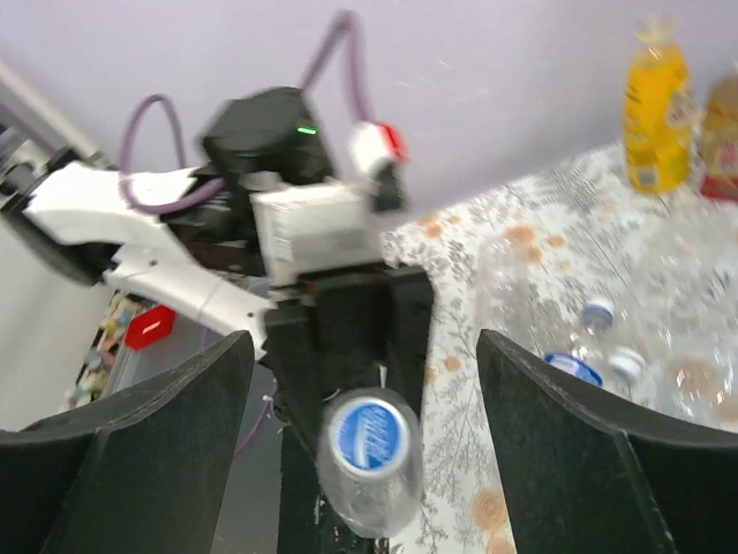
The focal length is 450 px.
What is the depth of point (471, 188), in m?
0.79
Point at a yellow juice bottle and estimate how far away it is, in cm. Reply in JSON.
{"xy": [660, 104], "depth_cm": 49.6}
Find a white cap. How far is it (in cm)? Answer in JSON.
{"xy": [626, 362], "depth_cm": 43.5}
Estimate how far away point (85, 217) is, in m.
0.39
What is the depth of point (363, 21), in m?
0.59
